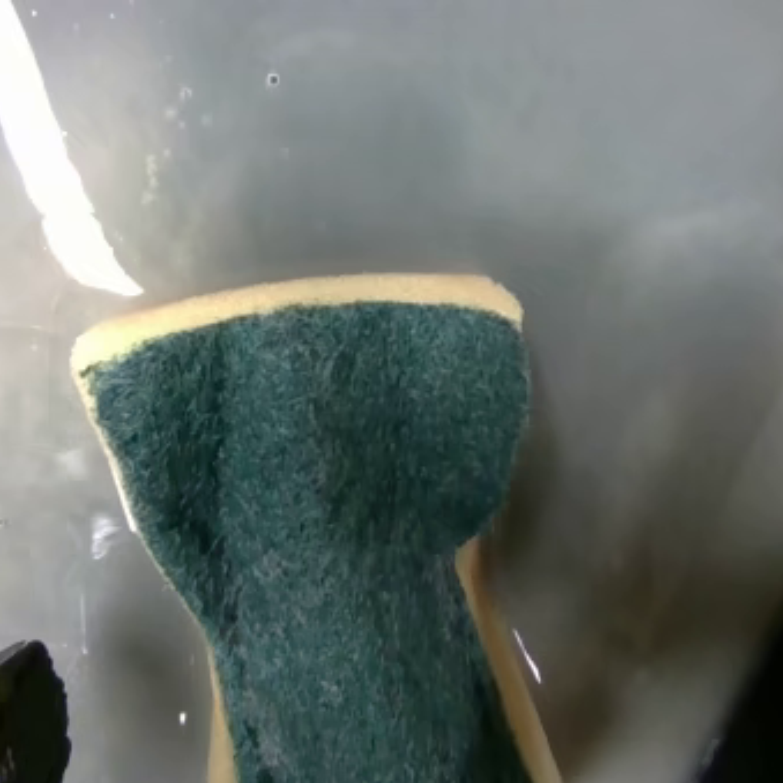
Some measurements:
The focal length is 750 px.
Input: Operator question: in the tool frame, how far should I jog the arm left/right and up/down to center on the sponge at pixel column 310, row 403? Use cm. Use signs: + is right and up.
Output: (-1.4, 3.6)
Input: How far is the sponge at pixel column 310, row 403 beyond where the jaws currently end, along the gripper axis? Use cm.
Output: 0.7
